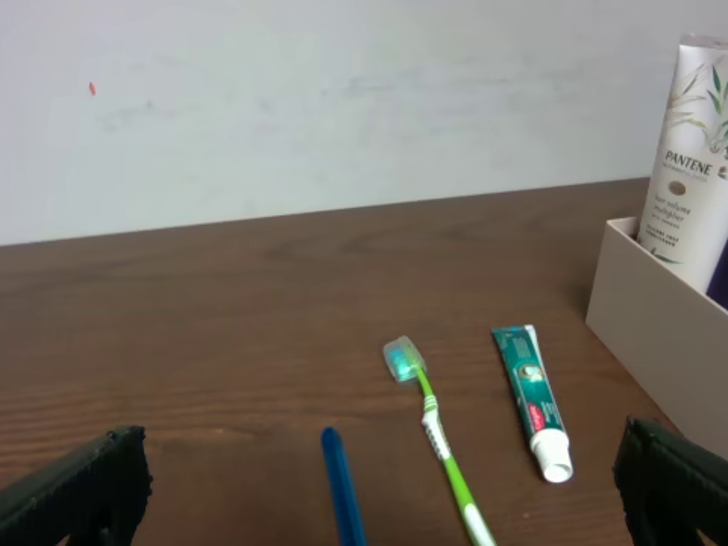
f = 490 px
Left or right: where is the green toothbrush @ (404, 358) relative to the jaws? right
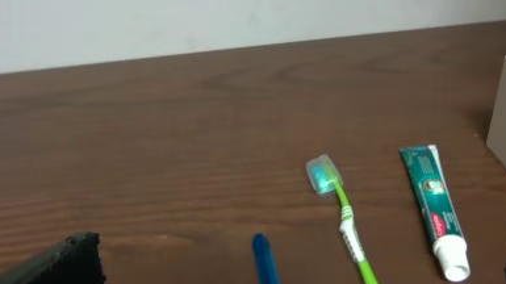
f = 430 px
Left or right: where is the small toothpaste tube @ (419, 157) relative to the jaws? right
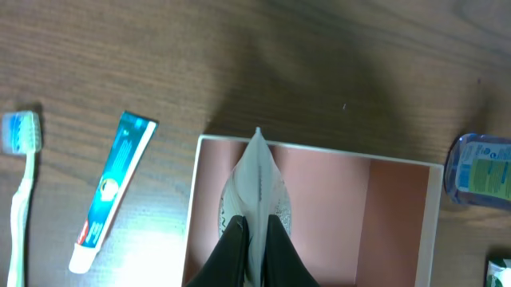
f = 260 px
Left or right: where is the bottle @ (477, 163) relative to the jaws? right
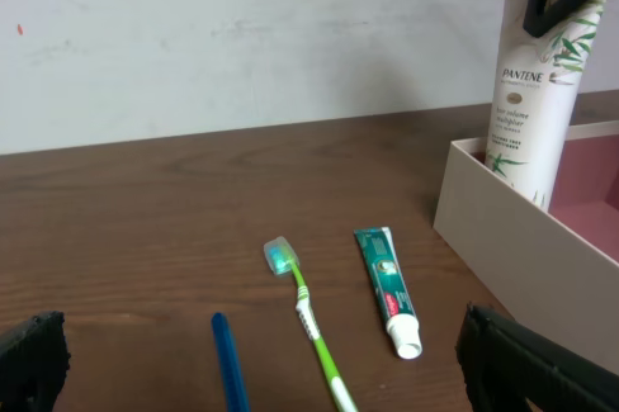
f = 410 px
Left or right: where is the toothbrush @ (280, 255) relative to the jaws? right
